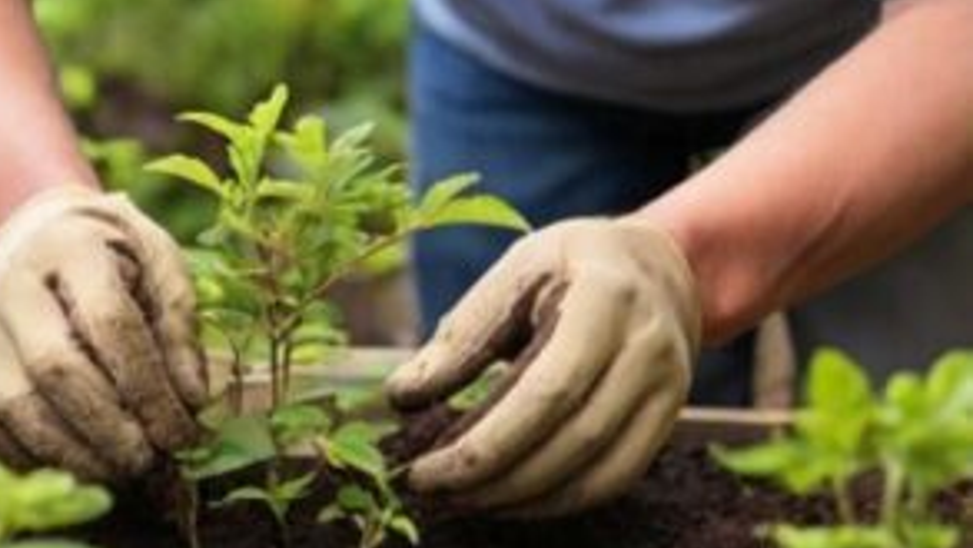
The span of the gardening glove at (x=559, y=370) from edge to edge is 0.1 m.
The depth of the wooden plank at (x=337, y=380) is 1.8 m.
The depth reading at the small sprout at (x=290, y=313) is 1.6 m.
